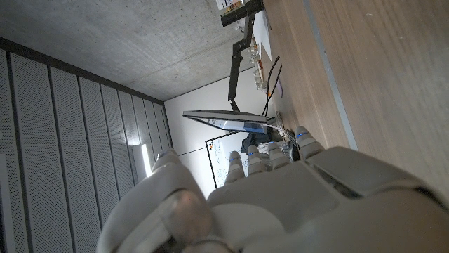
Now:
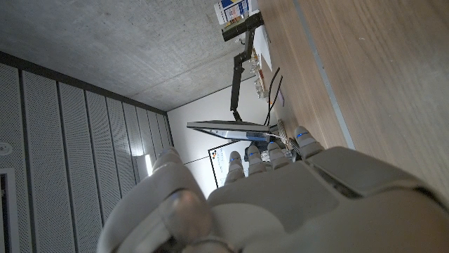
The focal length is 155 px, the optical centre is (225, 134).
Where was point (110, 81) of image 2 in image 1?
[104, 68]
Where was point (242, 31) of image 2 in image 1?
[241, 16]
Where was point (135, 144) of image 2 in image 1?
[132, 135]
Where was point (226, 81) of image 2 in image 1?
[225, 71]
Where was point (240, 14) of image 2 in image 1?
[240, 0]
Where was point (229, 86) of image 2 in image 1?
[228, 77]
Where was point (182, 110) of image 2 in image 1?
[179, 100]
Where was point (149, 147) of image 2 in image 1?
[146, 139]
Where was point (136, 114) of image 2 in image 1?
[132, 103]
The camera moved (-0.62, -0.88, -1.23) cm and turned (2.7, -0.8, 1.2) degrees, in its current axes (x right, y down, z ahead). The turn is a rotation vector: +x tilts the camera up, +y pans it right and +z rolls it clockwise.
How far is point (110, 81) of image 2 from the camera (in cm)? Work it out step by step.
Same point in image 1: (104, 68)
Lens distortion: small, but non-square pixels can throw off triangulation
Depth ~ 156.2 cm
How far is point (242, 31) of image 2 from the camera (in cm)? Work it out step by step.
Same point in image 1: (241, 16)
Lens distortion: small, but non-square pixels can throw off triangulation
Depth ~ 67.1 cm
